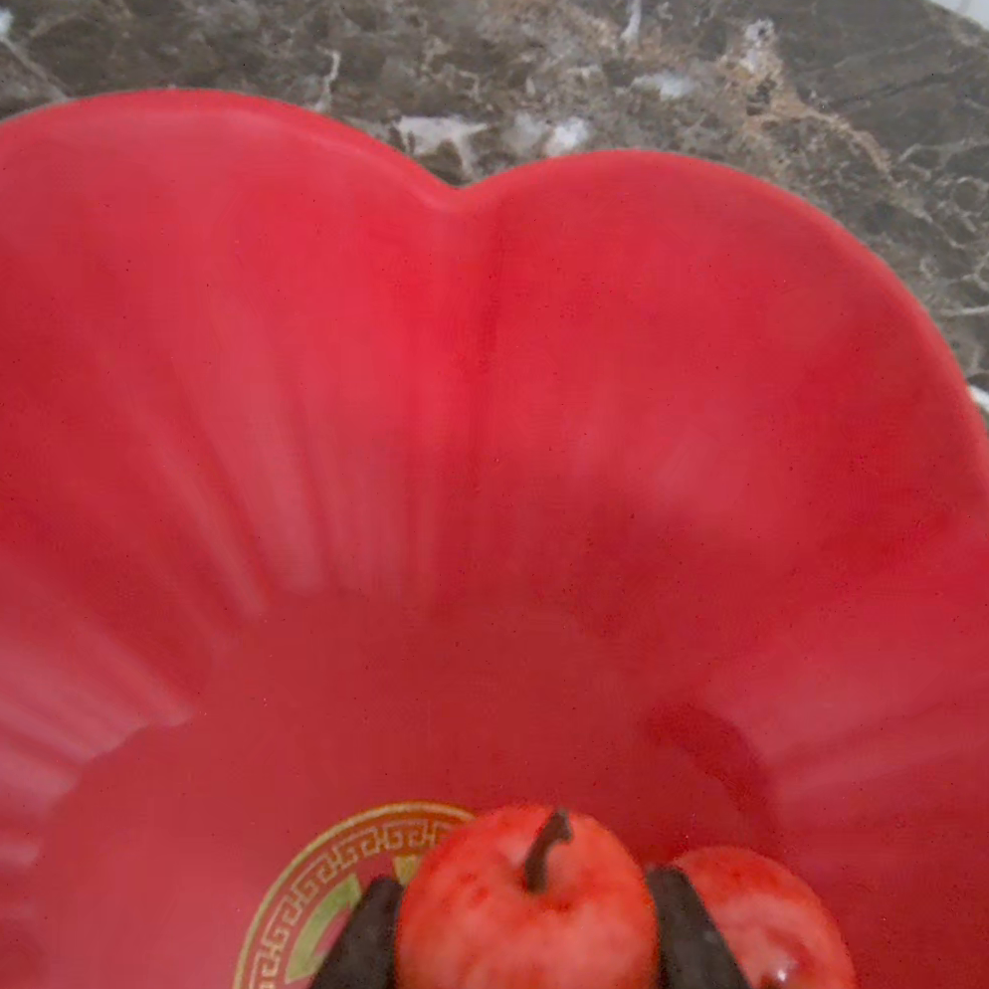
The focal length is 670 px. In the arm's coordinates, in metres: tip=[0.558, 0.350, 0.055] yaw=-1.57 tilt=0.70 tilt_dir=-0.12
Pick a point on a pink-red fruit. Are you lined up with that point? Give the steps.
Pink-red fruit: pixel (523, 972)
Going straight down, the gripper lands at: (530, 913)
Offset right in the image ≈ -0.003 m
Offset up in the image ≈ 0.001 m
Image right, in the arm's axes = (cos(yaw), sin(yaw)) = (cos(-1.57), sin(-1.57)) = (0.001, -1.000)
Image up, in the arm's axes = (-sin(yaw), cos(yaw)) = (1.000, 0.001)
Move = offset right * image right + offset up * image up = -0.003 * (0.001, -1.000) + 0.001 * (1.000, 0.001) = (0.001, 0.003) m
Goal = tip + move = (0.558, 0.350) + (0.001, 0.003) = (0.559, 0.353) m
Distance to move = sqrt(0.001^2 + 0.003^2) = 0.003 m
Lined up (within 0.02 m)? 0.003 < 0.02, so yes
